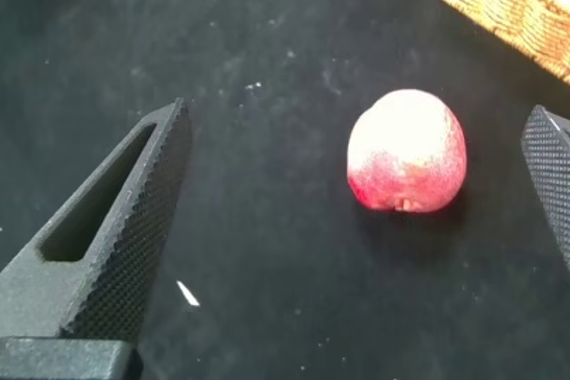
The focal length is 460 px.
width of the peach located at 407,151 (cm) = 6.5
the peach located at 407,151 camera depth (cm) = 24.0
